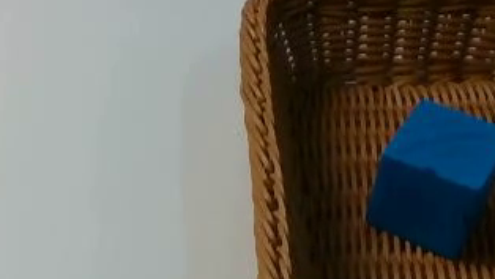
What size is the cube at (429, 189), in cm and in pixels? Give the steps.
Real span ≈ 7.1 cm
Opposite edges: (408, 241), (462, 111)
Apparent span = √((462 - 408)² + (241 - 111)²) = 141 px
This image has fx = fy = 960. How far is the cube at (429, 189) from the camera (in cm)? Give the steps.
Depth = focal length · real span / apparent span = 960 · 7.1 / 141 = 48.3 cm
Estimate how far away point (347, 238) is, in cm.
52.4
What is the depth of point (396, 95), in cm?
59.8
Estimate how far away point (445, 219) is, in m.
0.491
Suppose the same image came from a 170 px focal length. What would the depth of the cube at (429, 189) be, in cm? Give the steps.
Depth = focal length · real span / apparent span = 170 · 7.1 / 141 = 8.6 cm
